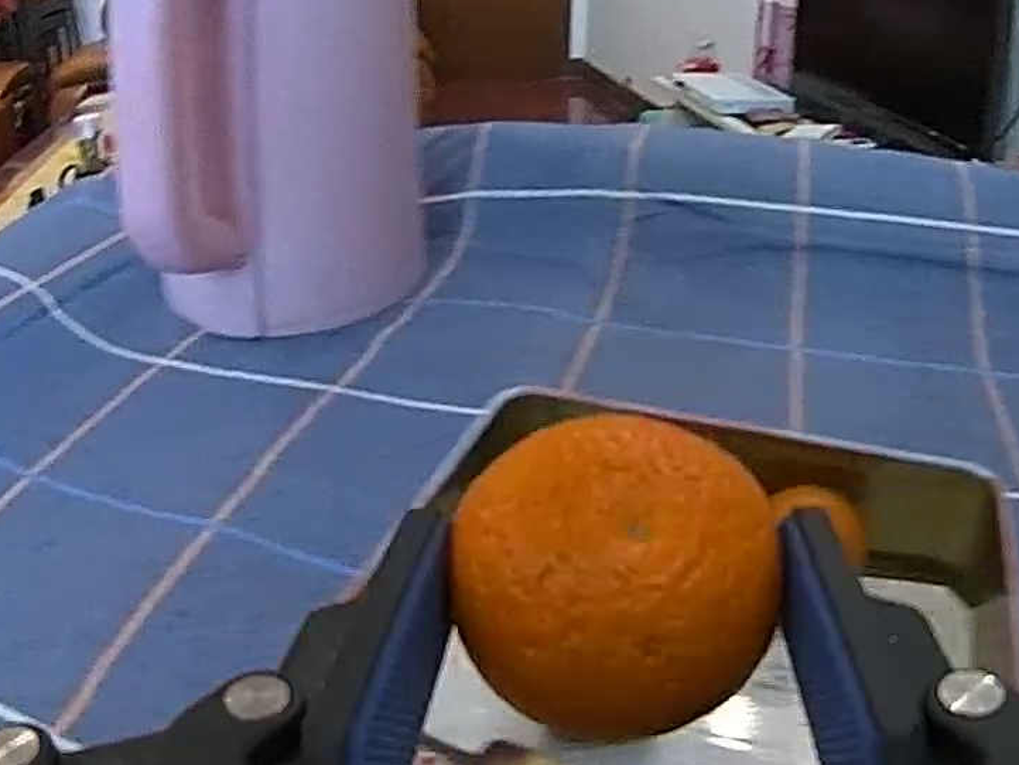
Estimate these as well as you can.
(1) Could a parallel gripper set to 3 inches close around the large orange at (611,546)?
Solution: yes
(2) Tell me: the pink kettle or the large orange at (611,546), which is nearer the camera? Reply in plain English.
Solution: Measured from the camera, the closer of the pink kettle and the large orange at (611,546) is the large orange.
